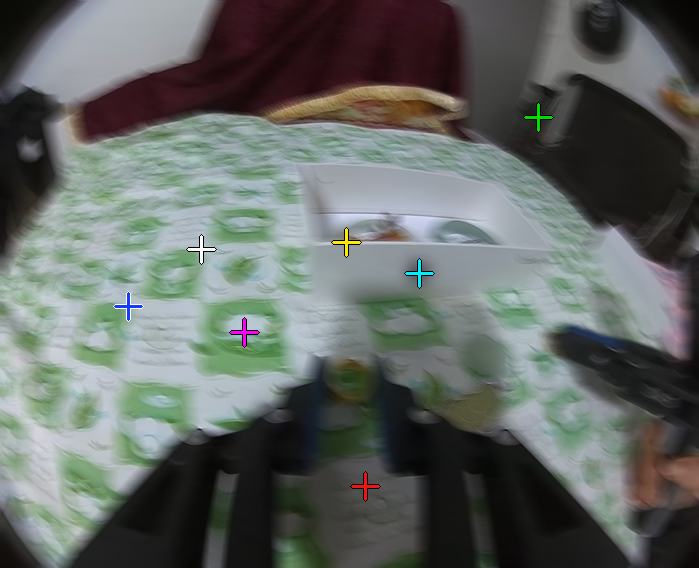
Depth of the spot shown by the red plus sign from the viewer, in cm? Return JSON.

{"estimate_cm": 9.4}

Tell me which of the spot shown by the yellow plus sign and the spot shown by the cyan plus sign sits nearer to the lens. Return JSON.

{"estimate": "spot shown by the yellow plus sign"}

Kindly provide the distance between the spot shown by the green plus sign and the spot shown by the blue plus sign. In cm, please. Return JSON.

{"estimate_cm": 98.8}

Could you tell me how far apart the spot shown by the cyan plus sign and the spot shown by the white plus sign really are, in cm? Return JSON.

{"estimate_cm": 14.4}

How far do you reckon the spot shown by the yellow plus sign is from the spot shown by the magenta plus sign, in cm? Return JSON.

{"estimate_cm": 6.9}

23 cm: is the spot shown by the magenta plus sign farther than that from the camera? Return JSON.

{"estimate": false}

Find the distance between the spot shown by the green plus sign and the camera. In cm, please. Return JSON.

{"estimate_cm": 52.8}

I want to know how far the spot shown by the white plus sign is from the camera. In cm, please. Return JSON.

{"estimate_cm": 16.2}

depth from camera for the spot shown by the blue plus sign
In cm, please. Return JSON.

{"estimate_cm": 12.3}

